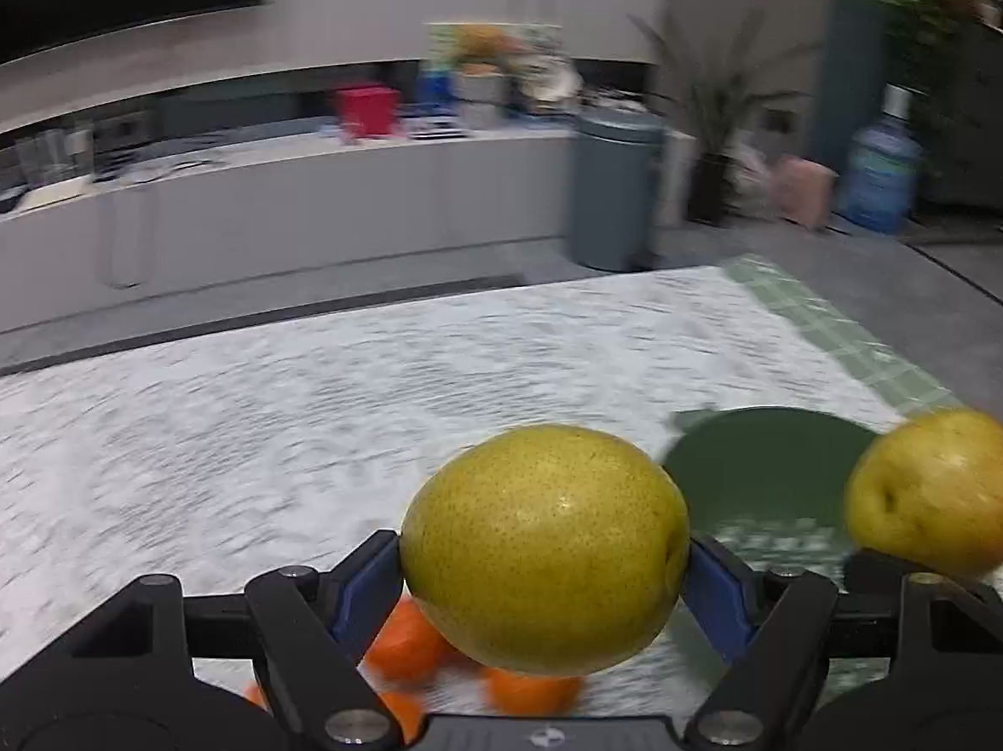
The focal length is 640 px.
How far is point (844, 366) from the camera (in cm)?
56.7
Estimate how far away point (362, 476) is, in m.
0.41
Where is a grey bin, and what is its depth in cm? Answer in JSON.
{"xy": [616, 154], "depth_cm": 147.9}
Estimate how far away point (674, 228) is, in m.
1.96
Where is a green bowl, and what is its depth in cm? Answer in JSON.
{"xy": [763, 477], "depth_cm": 37.3}
